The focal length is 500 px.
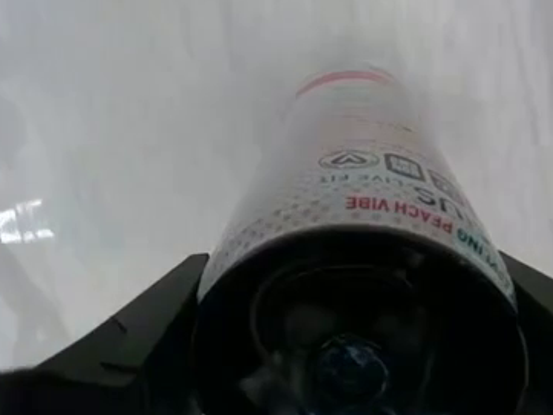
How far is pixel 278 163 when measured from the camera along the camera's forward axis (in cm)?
11.7

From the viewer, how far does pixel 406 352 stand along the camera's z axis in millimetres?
80

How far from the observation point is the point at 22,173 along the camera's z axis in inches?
11.25

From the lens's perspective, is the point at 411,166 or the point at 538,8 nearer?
the point at 411,166

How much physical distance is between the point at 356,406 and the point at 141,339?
0.121 ft

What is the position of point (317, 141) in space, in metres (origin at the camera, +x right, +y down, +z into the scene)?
(0.010, -0.016, 0.118)

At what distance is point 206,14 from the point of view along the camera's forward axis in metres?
0.25

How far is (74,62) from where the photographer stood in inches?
10.39

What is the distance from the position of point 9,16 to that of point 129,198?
11.3 centimetres

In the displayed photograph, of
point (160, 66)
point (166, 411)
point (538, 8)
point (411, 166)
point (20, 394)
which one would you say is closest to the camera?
point (20, 394)

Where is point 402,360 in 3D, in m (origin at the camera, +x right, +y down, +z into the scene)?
(0.020, 0.025, 0.080)

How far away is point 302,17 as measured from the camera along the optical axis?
0.24 m

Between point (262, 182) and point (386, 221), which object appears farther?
point (262, 182)

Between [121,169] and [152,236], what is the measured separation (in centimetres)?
4.0

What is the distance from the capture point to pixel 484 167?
0.791 feet

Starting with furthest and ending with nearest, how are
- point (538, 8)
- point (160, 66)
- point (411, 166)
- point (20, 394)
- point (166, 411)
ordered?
1. point (160, 66)
2. point (538, 8)
3. point (411, 166)
4. point (166, 411)
5. point (20, 394)

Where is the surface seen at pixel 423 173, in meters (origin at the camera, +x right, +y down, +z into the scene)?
(0.029, -0.007, 0.099)

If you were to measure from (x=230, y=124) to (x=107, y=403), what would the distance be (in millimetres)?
209

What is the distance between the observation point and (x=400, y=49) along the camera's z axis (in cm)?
23.4

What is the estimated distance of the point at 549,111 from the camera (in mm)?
230

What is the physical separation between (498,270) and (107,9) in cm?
23.8

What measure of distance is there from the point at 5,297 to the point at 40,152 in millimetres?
96

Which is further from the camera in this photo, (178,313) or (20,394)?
(178,313)
